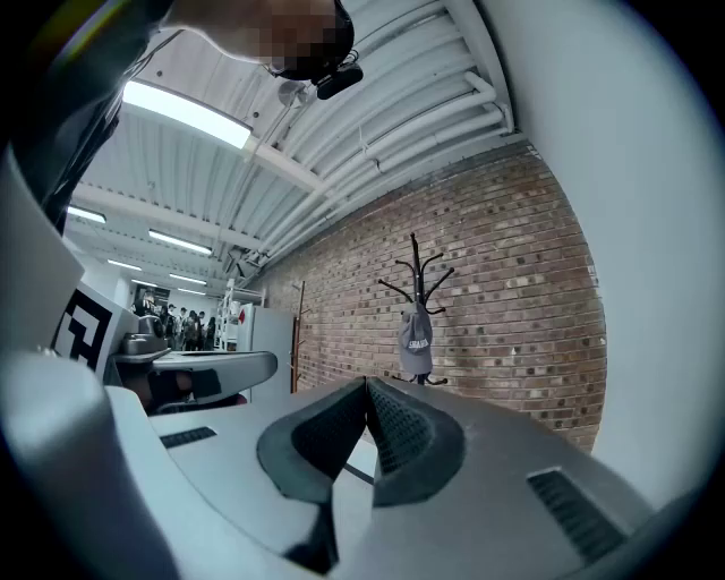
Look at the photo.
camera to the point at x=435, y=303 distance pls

40.7 inches

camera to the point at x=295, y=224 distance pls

87.1 inches

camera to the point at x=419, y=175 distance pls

52.5 inches

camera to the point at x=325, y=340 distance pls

64.5 inches

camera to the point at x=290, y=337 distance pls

75.3 inches

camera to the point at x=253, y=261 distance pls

117.6 inches

